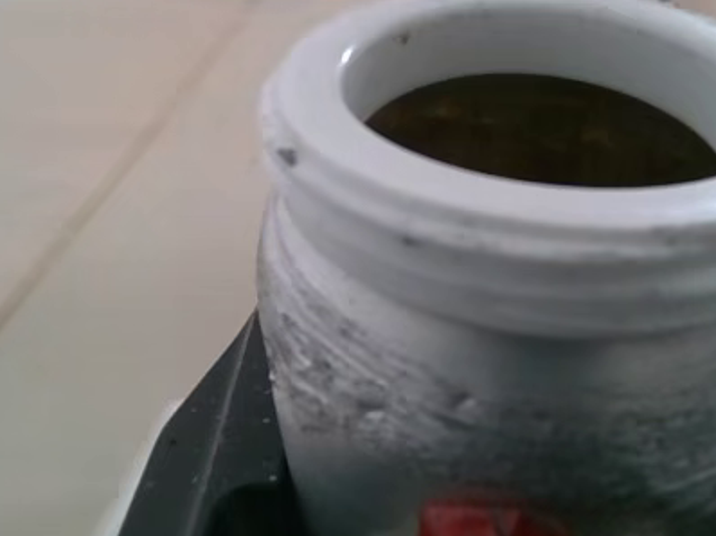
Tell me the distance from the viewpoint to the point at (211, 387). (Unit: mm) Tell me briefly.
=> Measured from the camera, the point at (211, 387) is 72 mm away.
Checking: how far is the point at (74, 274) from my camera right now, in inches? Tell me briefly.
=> Seen from the camera, the point at (74, 274) lies at a depth of 14.0 in.
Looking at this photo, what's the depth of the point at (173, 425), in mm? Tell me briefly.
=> The camera sees the point at (173, 425) at a depth of 68 mm.
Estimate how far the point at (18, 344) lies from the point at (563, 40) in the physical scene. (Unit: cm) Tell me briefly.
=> A string stretched from the point at (563, 40) to the point at (18, 344) would measure 31.0 cm.
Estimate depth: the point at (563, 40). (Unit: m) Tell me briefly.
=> Looking through the camera, the point at (563, 40) is about 0.063 m away.
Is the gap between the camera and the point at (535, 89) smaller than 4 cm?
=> No
